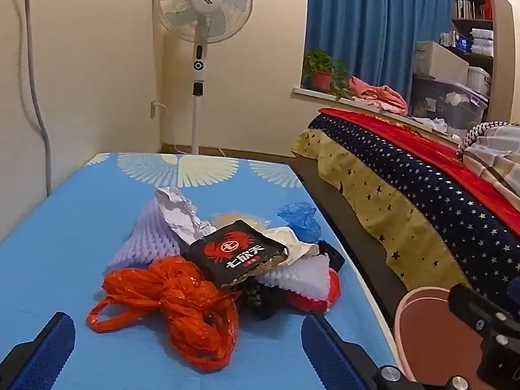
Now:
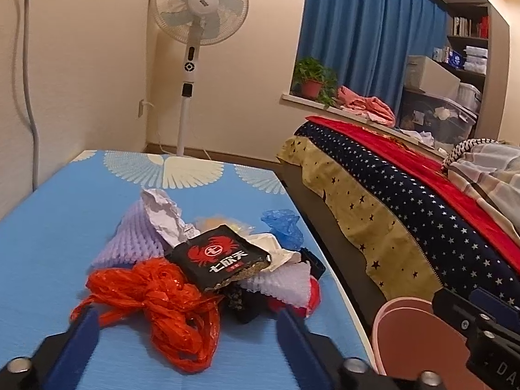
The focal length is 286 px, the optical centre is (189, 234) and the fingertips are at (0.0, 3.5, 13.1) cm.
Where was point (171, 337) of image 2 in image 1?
[188, 336]
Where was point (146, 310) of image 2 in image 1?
[163, 309]
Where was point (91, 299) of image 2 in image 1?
[107, 301]
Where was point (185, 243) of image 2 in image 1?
[201, 240]
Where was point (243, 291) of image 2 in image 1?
[261, 286]
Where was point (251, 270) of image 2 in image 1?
[268, 264]
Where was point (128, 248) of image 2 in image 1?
[143, 247]
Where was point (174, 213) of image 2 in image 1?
[189, 210]
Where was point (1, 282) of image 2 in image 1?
[18, 287]
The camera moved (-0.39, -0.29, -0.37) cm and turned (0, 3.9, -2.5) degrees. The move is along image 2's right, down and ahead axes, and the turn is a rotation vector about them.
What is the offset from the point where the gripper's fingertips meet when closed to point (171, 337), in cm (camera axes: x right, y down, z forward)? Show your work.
In image 1: (188, 336)
Lens distortion: small
With the camera's turn undone = (188, 336) rotated by (0, -3.9, 2.5) degrees = (164, 336)
Shift in x = 164 - 171 = -7 px, too small to triangulate
Depth by eye: about 21.7 cm
Right of the camera: about -1.5 cm
Down from the camera: about 8.2 cm
From the fingertips = (right, down, depth) - fingertips = (-1.5, 8.2, 21.7) - (0.0, 3.5, 13.1) = (-1.5, 4.7, 8.6) cm
Would the fingertips close on that exact spot? no
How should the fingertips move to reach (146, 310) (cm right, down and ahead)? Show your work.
In image 1: (163, 309)
Lens distortion: small
With the camera's turn undone = (163, 309) rotated by (0, -3.9, 2.5) degrees = (140, 308)
Shift in x = 140 - 146 = -6 px, too small to triangulate
Depth by eye: about 24.0 cm
Right of the camera: about -3.7 cm
Down from the camera: about 6.6 cm
From the fingertips = (right, down, depth) - fingertips = (-3.7, 6.6, 24.0) - (0.0, 3.5, 13.1) = (-3.7, 3.1, 10.9) cm
Would the fingertips close on that exact spot? no
